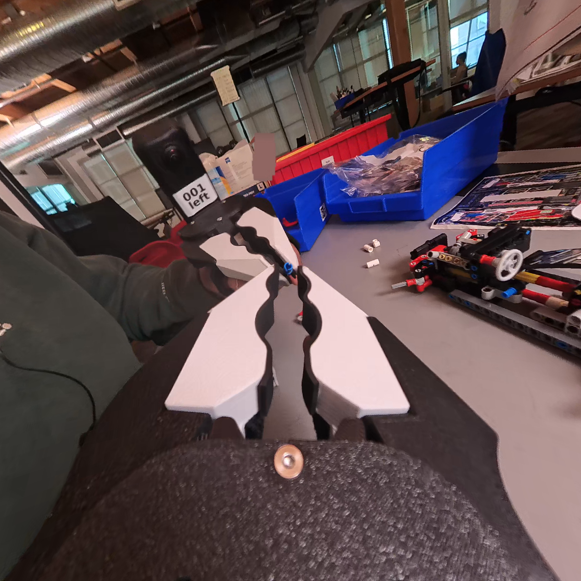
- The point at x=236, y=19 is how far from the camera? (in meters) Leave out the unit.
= 4.16
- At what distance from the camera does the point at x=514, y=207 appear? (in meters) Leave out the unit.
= 0.33
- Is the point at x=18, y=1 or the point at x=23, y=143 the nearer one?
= point at x=18, y=1
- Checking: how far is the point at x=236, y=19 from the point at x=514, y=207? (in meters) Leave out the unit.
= 6.04
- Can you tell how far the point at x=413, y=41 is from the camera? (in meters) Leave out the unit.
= 4.62
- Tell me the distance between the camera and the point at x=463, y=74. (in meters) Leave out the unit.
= 4.30
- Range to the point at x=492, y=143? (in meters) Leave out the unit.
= 0.45
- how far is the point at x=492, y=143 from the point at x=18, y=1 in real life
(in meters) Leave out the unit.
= 4.90
